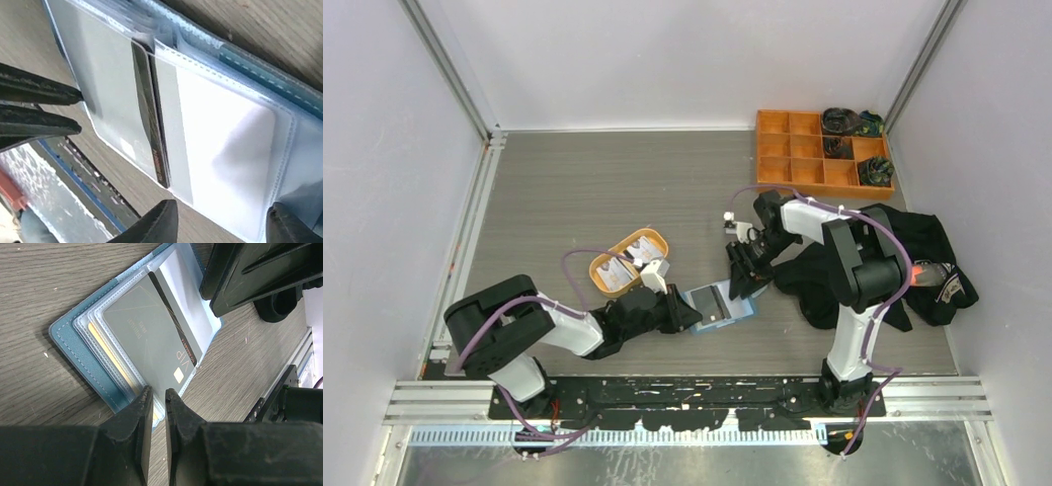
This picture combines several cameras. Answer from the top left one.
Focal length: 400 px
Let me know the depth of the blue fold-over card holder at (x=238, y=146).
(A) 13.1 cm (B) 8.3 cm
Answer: A
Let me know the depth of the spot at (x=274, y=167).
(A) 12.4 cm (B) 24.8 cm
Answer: A
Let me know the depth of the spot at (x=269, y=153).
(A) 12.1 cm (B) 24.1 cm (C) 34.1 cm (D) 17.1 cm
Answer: A
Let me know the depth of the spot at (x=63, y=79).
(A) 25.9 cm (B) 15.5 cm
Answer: A
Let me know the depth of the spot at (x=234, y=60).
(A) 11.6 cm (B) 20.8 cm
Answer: A
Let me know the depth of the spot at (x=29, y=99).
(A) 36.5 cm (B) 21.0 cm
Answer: B
